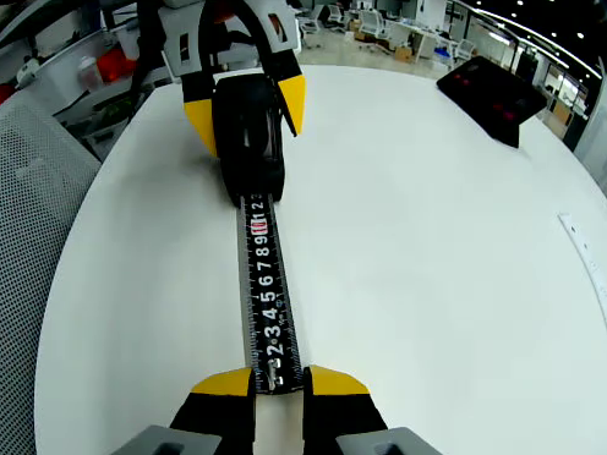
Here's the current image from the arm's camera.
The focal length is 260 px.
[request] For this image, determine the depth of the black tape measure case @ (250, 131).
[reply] 16.0 centimetres
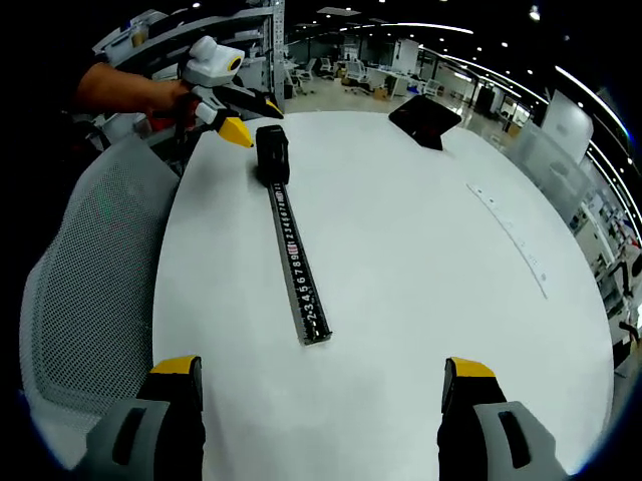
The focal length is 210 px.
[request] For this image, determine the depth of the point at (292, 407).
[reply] 14.5 centimetres
